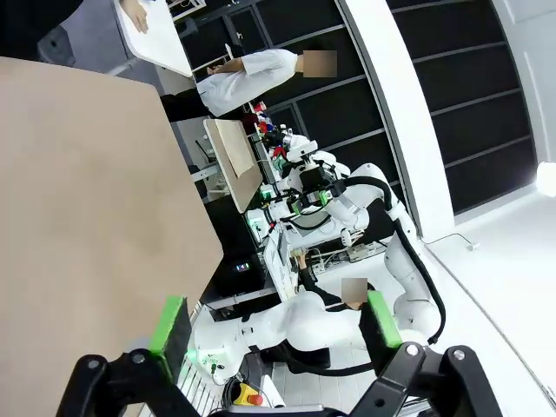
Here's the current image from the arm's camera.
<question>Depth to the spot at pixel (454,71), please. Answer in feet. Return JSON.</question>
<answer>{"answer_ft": 12.5}</answer>
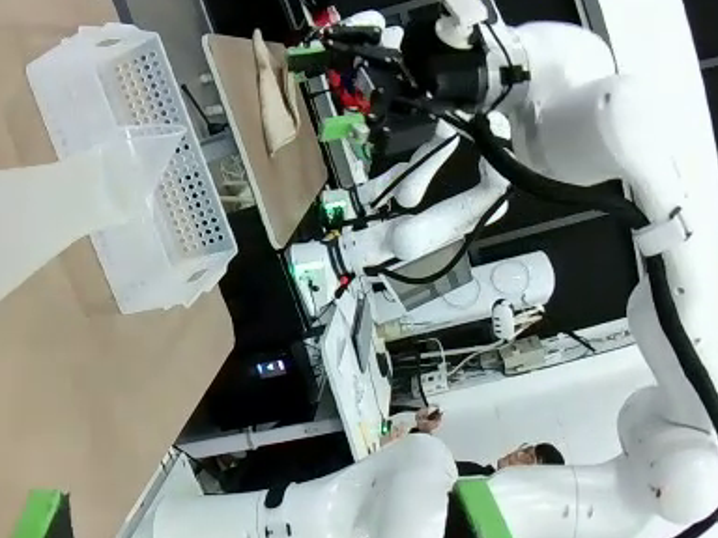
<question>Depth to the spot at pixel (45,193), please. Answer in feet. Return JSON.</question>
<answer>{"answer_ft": 1.1}</answer>
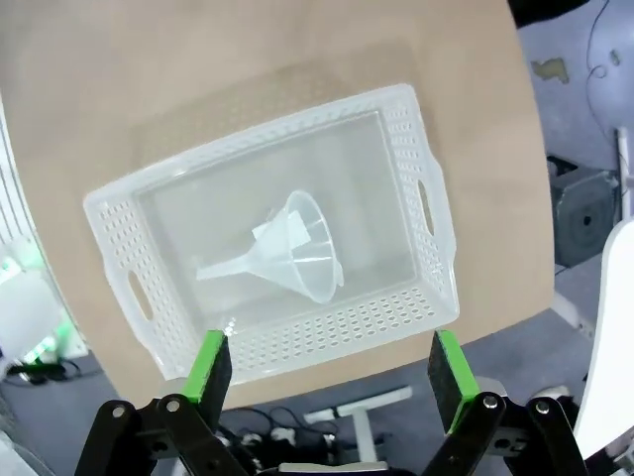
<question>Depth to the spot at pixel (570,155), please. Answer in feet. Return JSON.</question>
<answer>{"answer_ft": 4.1}</answer>
